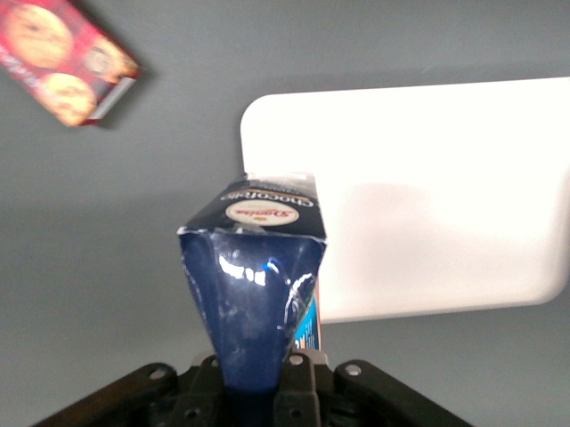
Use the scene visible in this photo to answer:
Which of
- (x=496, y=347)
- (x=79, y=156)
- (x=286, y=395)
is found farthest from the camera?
(x=496, y=347)

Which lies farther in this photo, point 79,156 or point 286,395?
point 79,156

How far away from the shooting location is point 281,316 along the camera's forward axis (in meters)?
0.092

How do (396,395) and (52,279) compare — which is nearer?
(396,395)

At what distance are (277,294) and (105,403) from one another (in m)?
0.057

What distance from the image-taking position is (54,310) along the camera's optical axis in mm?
339

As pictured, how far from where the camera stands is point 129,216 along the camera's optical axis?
0.312m

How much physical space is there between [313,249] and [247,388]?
4.4 cm

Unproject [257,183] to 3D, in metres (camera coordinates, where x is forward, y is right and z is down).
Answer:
(0.134, -0.011, -0.013)

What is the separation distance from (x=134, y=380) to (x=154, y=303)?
0.250 m

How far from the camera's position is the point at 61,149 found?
29.0 cm

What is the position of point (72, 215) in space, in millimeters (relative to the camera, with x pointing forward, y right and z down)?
(310, -194, -2)

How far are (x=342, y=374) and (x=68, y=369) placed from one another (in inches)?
14.60

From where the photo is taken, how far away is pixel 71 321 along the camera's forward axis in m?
0.343

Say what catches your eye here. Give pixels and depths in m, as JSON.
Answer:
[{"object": "navy cookie box", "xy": [257, 294], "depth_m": 0.090}]

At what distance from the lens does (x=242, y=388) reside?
0.318ft

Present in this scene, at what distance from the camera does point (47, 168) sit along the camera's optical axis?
0.971 ft

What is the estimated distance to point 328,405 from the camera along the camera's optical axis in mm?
106
